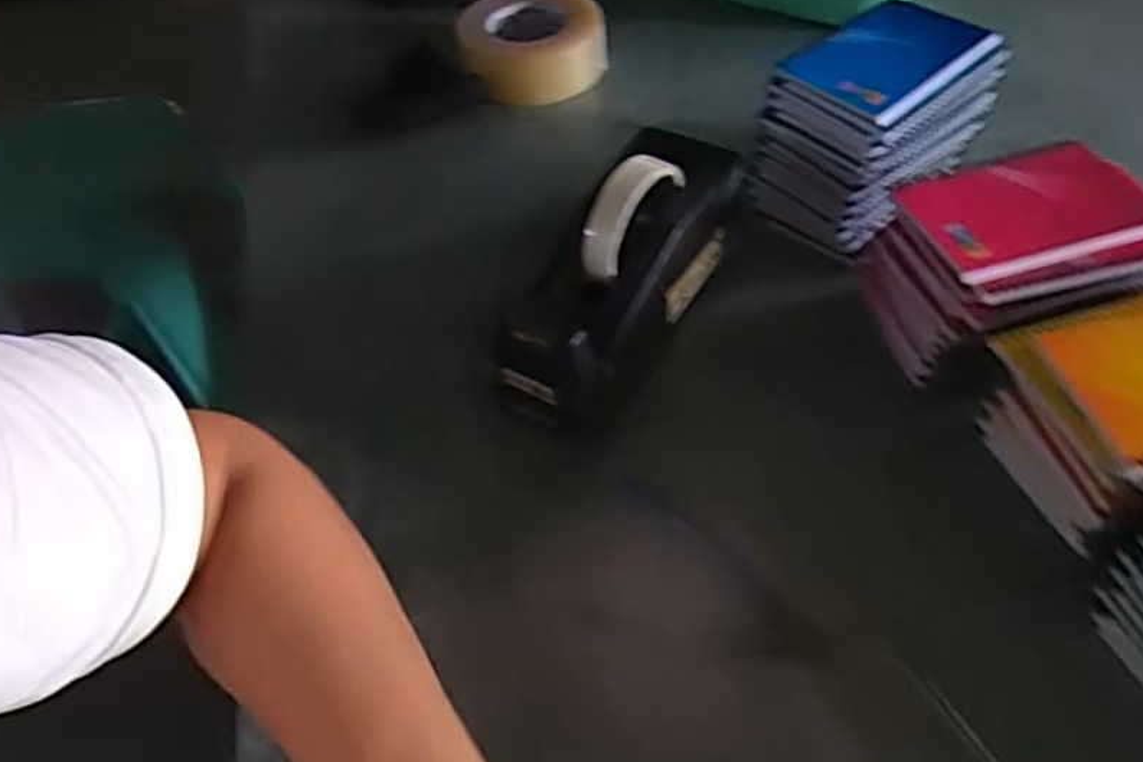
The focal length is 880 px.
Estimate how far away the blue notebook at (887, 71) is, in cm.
58.0
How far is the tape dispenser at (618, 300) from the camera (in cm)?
54.4
